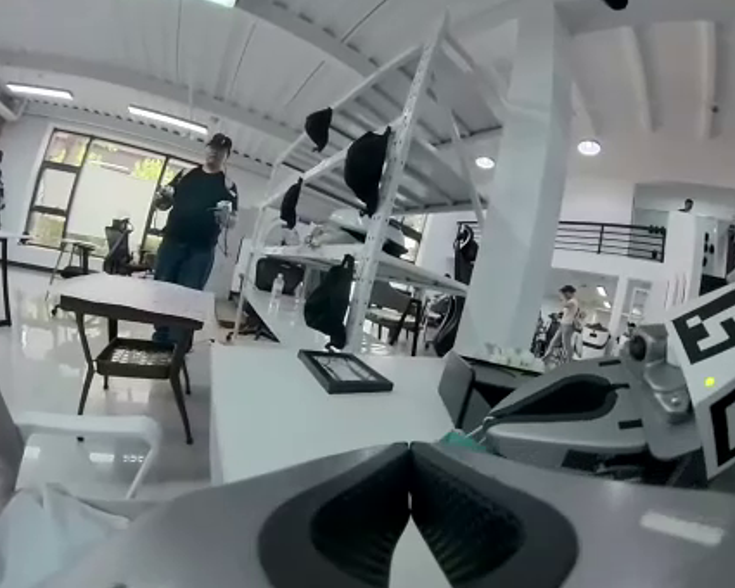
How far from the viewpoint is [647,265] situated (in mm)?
3405

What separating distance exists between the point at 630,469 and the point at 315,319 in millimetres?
715

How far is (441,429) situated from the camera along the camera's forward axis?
301 millimetres

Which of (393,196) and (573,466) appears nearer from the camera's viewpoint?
(573,466)

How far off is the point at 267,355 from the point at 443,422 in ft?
1.047

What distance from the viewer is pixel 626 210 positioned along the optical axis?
399.5 centimetres

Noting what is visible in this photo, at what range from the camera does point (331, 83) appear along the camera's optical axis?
98.62 inches

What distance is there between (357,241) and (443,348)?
87.5 centimetres

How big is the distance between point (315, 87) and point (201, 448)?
136.31 inches

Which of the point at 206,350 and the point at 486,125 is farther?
the point at 206,350

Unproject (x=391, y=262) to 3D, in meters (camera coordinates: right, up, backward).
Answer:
(0.073, 0.100, -0.804)

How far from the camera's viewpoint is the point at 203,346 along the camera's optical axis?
2.534 meters

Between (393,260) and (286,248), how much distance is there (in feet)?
2.559

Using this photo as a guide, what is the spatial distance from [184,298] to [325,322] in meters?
1.032

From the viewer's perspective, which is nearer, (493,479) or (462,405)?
(493,479)

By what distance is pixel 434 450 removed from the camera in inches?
3.43

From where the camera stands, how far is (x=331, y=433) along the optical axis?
0.842 ft

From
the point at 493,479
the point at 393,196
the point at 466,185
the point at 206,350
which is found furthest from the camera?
the point at 206,350

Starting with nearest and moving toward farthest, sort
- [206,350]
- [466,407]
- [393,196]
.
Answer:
[466,407]
[393,196]
[206,350]

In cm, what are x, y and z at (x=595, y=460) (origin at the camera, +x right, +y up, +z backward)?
(13.1, -9.7, -9.9)

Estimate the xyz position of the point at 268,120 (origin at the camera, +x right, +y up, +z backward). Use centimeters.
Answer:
(-148.3, 251.9, -343.4)

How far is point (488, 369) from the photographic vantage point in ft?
1.349

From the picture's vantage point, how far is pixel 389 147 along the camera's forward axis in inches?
29.73
